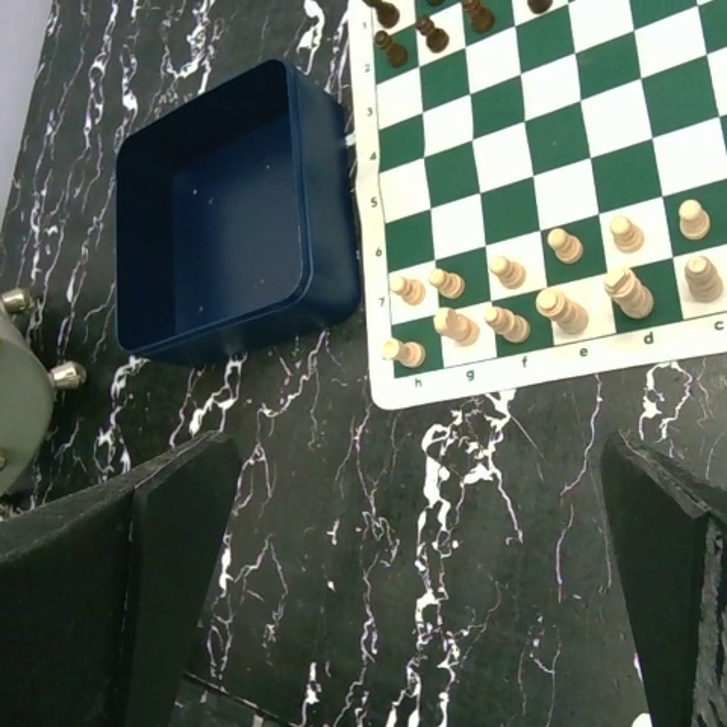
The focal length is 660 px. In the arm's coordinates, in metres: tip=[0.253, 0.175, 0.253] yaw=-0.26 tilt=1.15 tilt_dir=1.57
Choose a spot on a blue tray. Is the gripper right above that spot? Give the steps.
Blue tray: pixel (237, 212)
Going straight down, the gripper lands at: (647, 480)
Offset right in the picture ≈ -0.307 m
Offset up in the picture ≈ 0.221 m
Picture right, in the arm's axes = (cos(yaw), sin(yaw)) = (cos(-0.26), sin(-0.26)) = (0.966, -0.257)
Picture up, in the arm's axes = (-sin(yaw), cos(yaw)) = (0.257, 0.966)
Move = offset right × picture right + offset up × picture up = -0.307 × (0.966, -0.257) + 0.221 × (0.257, 0.966) = (-0.240, 0.292) m
New position = tip + move = (0.253, 0.175) + (-0.240, 0.292) = (0.013, 0.467) m
Distance to move = √((-0.240)² + 0.292²) = 0.378 m
Lined up (within 0.02 m)? 0.378 ≥ 0.02, so no
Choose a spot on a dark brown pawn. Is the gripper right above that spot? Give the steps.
Dark brown pawn: pixel (397, 53)
Going straight down, the gripper lands at: (647, 480)
Offset right in the picture ≈ -0.149 m
Offset up in the picture ≈ 0.304 m
Picture right, in the arm's axes = (cos(yaw), sin(yaw)) = (cos(-0.26), sin(-0.26)) = (0.966, -0.257)
Picture up, in the arm's axes = (-sin(yaw), cos(yaw)) = (0.257, 0.966)
Move = offset right × picture right + offset up × picture up = -0.149 × (0.966, -0.257) + 0.304 × (0.257, 0.966) = (-0.066, 0.332) m
New position = tip + move = (0.253, 0.175) + (-0.066, 0.332) = (0.187, 0.507) m
Distance to move = √((-0.066)² + 0.332²) = 0.338 m
Lined up (within 0.02 m)? 0.338 ≥ 0.02, so no
